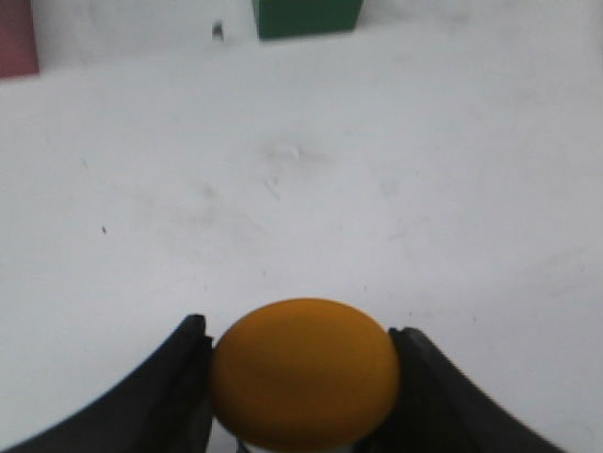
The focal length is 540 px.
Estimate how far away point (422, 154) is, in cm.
27.3
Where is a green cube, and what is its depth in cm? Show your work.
Position in the image: (281, 19)
Endpoints: (256, 19), (356, 19)
Size in pixels = 356 - 256 = 100 px
Real size ~ 5.1 cm
Depth = focal length * real size / size in pixels = 540 * 5.1 / 100 = 27.5 cm
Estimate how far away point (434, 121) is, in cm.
27.8
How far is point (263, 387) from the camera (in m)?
0.100
